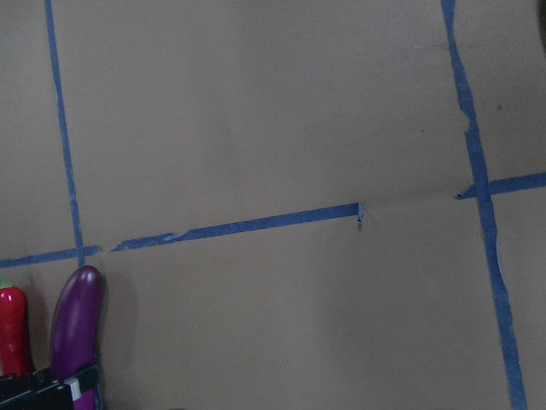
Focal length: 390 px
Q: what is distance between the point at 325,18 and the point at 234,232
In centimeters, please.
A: 20.4
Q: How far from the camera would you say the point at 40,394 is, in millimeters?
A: 357
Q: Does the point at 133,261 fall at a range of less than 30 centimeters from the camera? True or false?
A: False
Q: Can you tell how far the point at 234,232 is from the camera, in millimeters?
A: 366
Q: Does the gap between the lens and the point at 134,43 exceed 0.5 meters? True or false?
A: False
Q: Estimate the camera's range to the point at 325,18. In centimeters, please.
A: 33.5
